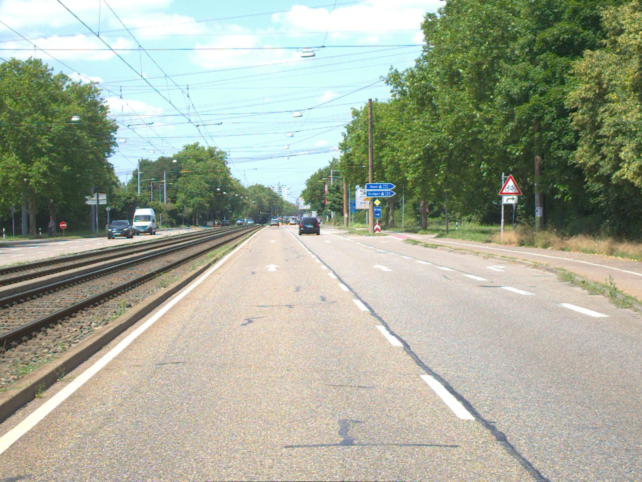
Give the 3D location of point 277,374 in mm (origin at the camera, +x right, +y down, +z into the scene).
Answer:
(-444, 1366, 14223)

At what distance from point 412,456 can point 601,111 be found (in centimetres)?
3804

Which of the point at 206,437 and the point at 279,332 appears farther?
the point at 279,332

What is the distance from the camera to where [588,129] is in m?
47.8

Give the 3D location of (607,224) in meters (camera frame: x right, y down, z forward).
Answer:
(11.44, -0.65, 55.05)

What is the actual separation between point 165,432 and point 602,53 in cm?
3696

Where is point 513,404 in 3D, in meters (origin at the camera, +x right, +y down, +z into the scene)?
(1.68, 1.41, 12.01)

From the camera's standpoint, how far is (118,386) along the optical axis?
1305cm

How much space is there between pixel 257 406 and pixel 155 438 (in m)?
1.77

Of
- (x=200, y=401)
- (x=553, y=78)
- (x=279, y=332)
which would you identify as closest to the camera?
(x=200, y=401)

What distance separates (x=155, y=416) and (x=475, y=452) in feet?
9.57

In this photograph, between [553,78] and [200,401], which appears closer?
[200,401]

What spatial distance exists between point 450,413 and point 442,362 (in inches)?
159

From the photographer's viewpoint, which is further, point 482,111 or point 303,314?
point 482,111

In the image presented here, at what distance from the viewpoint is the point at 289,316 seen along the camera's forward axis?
22.2 m

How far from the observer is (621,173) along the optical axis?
144ft

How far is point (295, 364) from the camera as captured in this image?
1518 cm

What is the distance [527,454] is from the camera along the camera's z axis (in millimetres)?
9464

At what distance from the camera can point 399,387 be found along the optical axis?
13138 mm

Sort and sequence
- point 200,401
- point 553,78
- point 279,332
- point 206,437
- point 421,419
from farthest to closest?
point 553,78 > point 279,332 > point 200,401 > point 421,419 > point 206,437

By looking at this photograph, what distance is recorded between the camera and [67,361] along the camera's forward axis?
47.2ft

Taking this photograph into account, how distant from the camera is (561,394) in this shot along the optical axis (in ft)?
41.8

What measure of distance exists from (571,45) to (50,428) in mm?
45904
